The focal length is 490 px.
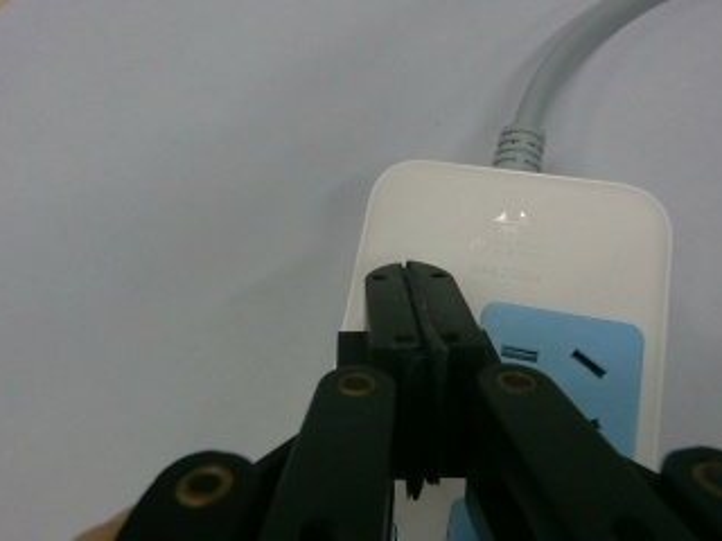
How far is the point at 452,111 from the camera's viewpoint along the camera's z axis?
0.516ft

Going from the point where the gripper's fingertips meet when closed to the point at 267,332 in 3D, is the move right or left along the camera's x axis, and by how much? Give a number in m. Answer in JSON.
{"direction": "left", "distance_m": 0.039}

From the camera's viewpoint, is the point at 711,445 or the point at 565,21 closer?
the point at 711,445

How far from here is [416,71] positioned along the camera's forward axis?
0.163m

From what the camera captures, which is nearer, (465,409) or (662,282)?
(465,409)

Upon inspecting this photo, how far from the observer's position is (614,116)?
0.483ft

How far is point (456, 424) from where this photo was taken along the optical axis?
0.078 m

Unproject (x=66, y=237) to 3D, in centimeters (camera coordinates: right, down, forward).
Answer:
(-10.2, -1.1, 17.1)

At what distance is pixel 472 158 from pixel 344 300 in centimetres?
5.9

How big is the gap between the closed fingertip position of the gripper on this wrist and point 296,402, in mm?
52

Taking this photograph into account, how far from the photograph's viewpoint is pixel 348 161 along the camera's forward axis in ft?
0.522

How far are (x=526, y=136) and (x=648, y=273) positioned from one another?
0.047m

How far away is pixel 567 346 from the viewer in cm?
10.6

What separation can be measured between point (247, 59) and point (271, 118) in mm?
27

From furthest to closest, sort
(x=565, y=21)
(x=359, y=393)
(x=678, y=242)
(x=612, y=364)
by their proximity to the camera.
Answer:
1. (x=565, y=21)
2. (x=678, y=242)
3. (x=612, y=364)
4. (x=359, y=393)

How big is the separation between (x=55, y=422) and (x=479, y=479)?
0.141 metres

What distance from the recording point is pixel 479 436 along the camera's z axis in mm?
72

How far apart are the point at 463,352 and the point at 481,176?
2.24 inches

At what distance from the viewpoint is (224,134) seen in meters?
0.170

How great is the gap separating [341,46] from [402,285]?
114mm

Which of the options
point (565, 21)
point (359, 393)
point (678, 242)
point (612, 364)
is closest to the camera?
point (359, 393)

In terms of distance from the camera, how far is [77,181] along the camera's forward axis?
17.6cm

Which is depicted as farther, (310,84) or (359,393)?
(310,84)

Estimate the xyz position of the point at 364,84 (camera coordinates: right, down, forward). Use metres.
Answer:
(0.001, -0.063, 0.165)

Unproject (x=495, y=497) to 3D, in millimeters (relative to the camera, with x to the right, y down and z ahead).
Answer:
(19, 32, 68)

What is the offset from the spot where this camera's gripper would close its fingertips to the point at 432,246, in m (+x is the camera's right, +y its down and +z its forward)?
(0.006, -0.013, 0.003)

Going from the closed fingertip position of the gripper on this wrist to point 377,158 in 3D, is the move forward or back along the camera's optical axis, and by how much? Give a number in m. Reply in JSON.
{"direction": "forward", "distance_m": 0.044}
